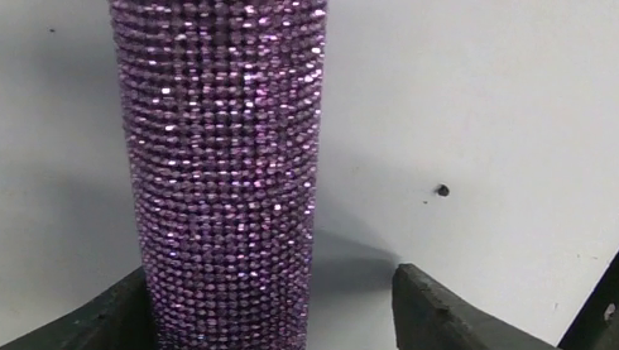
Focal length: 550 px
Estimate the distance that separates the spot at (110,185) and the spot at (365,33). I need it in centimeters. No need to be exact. Approximately 8 cm.
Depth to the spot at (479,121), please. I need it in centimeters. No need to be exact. Somewhere near 14 cm.
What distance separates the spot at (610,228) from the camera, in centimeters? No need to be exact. Around 15 cm.
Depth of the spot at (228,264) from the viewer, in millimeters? Depth: 106 mm.
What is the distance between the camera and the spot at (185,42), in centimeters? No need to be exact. Roughly 9 cm.
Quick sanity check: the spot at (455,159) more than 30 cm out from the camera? nope
